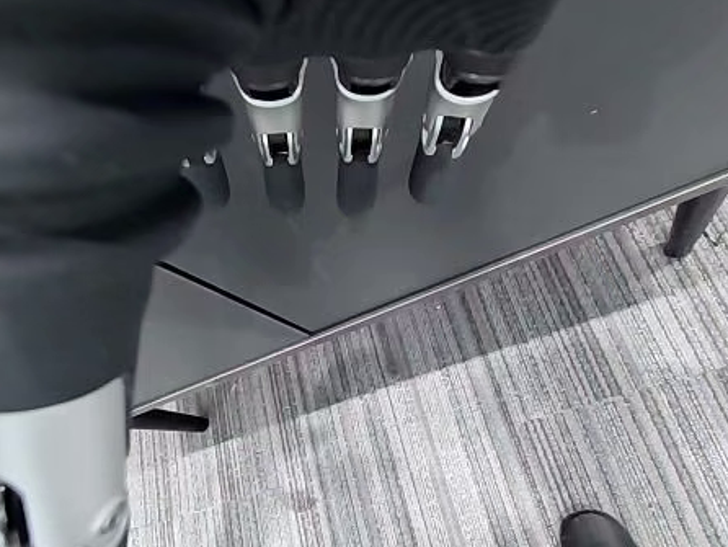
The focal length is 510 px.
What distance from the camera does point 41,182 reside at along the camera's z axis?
5.2cm

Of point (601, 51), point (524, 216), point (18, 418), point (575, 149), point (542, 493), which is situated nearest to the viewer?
point (18, 418)

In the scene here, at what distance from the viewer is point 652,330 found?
607 mm

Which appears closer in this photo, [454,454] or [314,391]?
[454,454]

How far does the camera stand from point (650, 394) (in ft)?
1.91

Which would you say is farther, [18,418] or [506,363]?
[506,363]

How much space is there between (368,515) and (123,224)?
2.114 ft

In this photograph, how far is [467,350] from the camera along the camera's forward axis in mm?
662

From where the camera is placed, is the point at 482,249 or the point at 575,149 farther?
the point at 482,249

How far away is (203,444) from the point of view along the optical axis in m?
0.75

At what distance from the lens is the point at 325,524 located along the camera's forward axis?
0.64 meters

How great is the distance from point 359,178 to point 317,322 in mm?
267

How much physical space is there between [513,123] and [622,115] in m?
0.06

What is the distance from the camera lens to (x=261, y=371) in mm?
761

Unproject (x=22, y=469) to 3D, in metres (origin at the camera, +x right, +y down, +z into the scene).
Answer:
(-0.043, 0.024, 0.058)

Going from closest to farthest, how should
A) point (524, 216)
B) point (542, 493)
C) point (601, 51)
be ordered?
point (601, 51), point (524, 216), point (542, 493)

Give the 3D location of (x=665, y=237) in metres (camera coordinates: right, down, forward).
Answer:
(0.341, -0.037, 0.641)

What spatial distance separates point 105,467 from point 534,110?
267mm

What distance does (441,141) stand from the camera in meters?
0.15

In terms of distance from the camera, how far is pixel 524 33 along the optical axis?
86mm

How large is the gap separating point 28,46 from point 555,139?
0.966ft

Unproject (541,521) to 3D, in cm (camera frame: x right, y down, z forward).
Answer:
(19.4, 27.4, 56.4)

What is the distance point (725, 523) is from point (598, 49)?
0.50m
